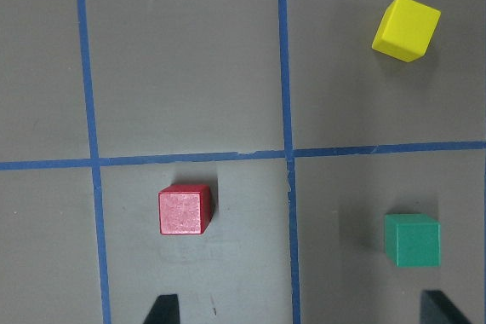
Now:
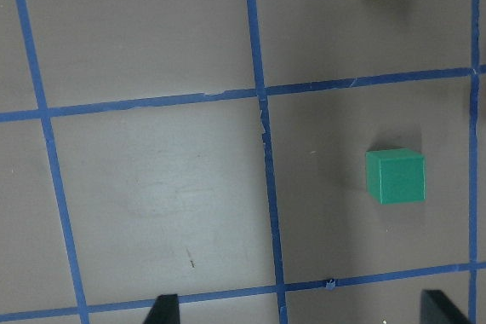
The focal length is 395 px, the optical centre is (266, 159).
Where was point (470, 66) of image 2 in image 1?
[485, 140]
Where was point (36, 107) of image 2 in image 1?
[88, 157]
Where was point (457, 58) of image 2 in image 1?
[473, 132]
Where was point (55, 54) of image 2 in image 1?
[110, 112]
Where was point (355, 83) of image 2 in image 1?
[376, 150]
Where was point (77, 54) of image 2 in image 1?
[130, 112]
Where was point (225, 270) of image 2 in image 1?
[245, 320]
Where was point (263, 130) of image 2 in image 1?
[289, 189]
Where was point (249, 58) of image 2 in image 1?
[280, 123]
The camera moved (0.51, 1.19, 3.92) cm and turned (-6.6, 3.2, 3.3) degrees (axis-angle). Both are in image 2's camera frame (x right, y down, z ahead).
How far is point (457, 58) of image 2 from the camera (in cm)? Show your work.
Same point in image 1: (473, 132)
Lens distortion: small
Without the rotation = (473, 132) rotated by (6.6, -3.2, -3.3) degrees = (446, 76)
Shift in y = 76 − 58 = 18 px
Pixels from centre = 76 − 159 = -83 px
Depth = (focal length × move down − pixels from centre × move ahead) ÷ shift = (395 × 1.19 − (-83) × 3.92) ÷ 18 = (470.05 − (-325.36)) ÷ 18 = 795.41 ÷ 18 = 44.2 cm
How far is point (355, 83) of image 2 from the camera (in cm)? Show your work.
Same point in image 1: (376, 150)
Lens distortion: small
Without the rotation = (376, 150) rotated by (6.6, -3.2, -3.3) degrees = (352, 99)
Shift in y = 99 − 83 = 16 px
Pixels from centre = 99 − 159 = -60 px
Depth = (focal length × move down − pixels from centre × move ahead) ÷ shift = (395 × 1.19 − (-60) × 3.92) ÷ 16 = (470.05 − (-235.2)) ÷ 16 = 705.25 ÷ 16 = 44.1 cm
